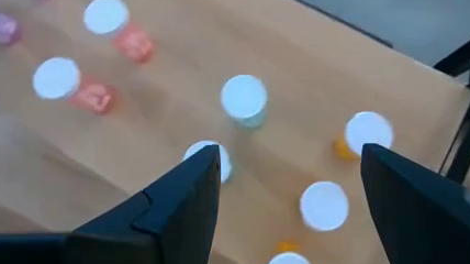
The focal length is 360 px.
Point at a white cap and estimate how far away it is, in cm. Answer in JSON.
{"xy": [323, 200], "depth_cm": 19.8}
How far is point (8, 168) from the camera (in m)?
0.41
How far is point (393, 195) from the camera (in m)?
0.09
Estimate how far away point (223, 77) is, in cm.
27.7
